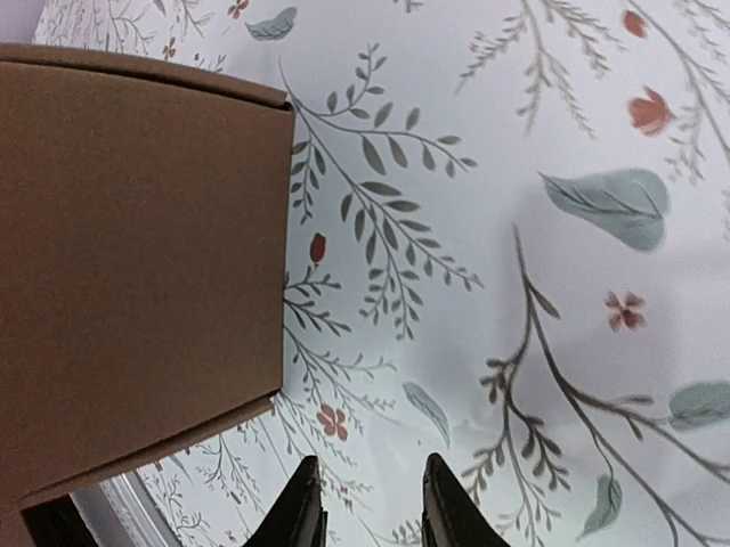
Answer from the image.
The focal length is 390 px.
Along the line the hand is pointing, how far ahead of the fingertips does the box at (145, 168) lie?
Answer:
2.3 cm
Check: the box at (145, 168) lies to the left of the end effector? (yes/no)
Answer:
yes
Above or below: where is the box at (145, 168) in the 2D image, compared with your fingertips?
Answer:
above
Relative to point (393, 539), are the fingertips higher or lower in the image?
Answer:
higher
